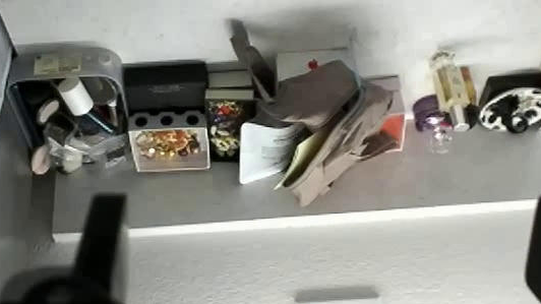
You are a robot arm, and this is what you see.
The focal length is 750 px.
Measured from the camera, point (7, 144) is 93.7 cm away.
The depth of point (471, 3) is 95.2 cm.
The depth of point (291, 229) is 107.0 cm.
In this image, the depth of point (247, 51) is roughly 97.1 cm.
